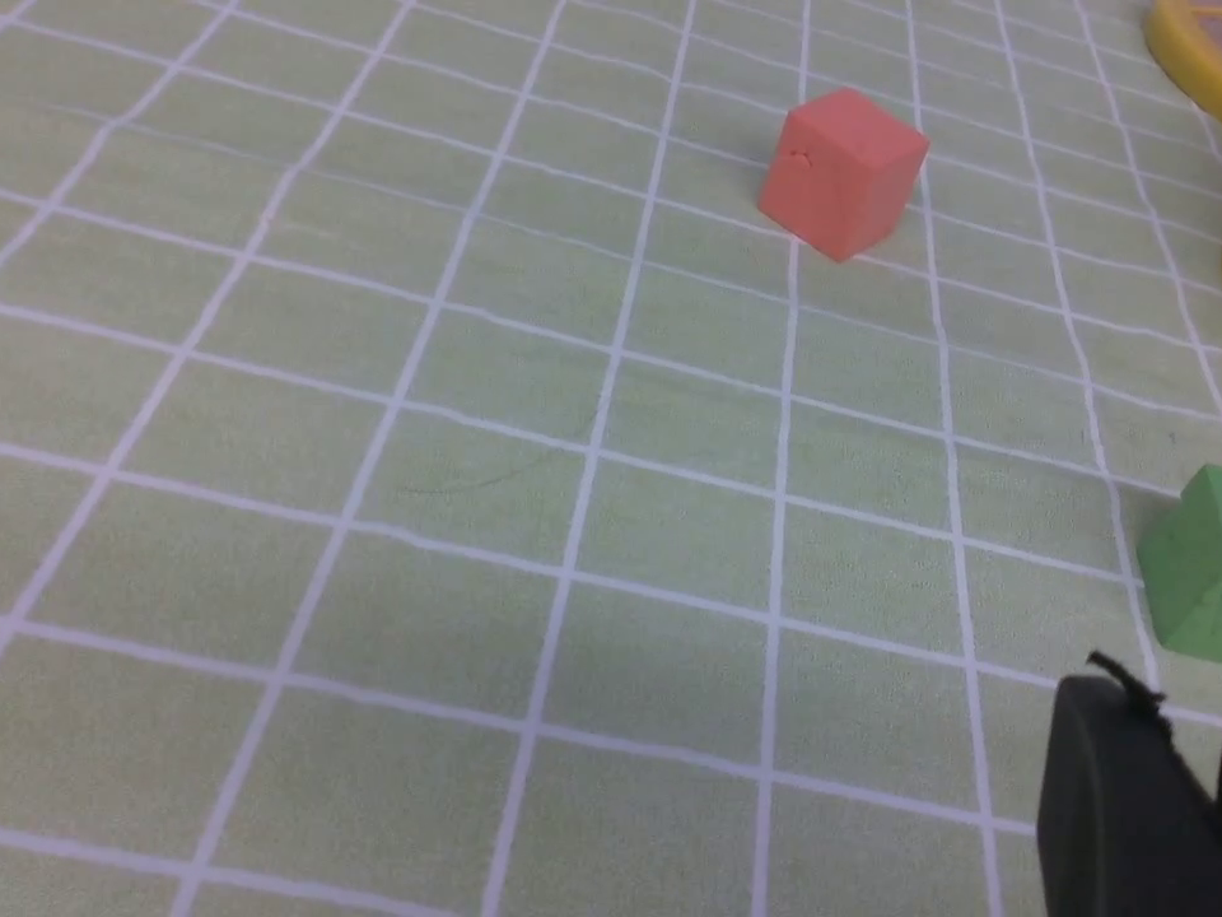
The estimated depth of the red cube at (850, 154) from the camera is 34.9 centimeters.
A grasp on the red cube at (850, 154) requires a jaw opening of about 4.9 centimeters.
